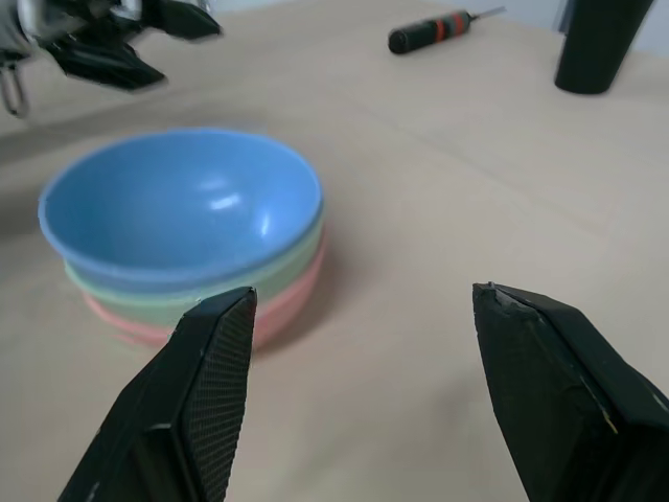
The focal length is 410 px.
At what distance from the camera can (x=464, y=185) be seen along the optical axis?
0.346m

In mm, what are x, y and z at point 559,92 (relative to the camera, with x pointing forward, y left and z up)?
(470, -265, 182)

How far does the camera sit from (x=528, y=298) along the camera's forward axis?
0.081m

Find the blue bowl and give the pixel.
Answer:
(182, 204)

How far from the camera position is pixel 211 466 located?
6.7 cm

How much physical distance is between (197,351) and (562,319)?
63 millimetres

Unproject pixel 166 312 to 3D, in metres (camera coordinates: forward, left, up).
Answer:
(0.183, 0.072, -0.027)

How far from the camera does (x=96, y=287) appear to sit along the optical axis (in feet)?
0.597

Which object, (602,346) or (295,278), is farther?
(295,278)

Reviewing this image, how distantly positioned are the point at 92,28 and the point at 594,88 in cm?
49.3

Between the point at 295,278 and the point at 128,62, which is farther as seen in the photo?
the point at 128,62

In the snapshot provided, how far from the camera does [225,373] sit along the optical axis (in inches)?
2.98

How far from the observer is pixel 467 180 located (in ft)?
1.152

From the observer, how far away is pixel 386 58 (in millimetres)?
556

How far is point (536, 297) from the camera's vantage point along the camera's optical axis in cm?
8.2

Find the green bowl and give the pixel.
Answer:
(200, 293)

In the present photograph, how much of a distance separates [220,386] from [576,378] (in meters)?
0.058

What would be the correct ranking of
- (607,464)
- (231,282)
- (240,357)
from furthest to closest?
(231,282)
(240,357)
(607,464)

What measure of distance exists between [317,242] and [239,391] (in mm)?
136

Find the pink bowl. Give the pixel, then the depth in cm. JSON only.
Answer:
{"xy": [276, 315], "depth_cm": 21.1}
